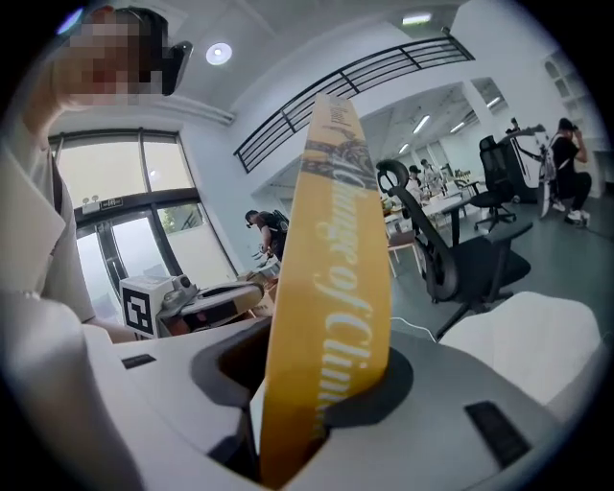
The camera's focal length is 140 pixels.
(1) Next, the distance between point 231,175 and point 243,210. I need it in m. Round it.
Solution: Best guess: 0.92 metres.
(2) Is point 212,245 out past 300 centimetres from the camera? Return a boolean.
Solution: False
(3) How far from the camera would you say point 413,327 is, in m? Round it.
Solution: About 0.85 metres.
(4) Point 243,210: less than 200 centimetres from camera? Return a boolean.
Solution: False
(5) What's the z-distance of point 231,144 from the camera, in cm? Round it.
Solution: 310 centimetres from the camera.
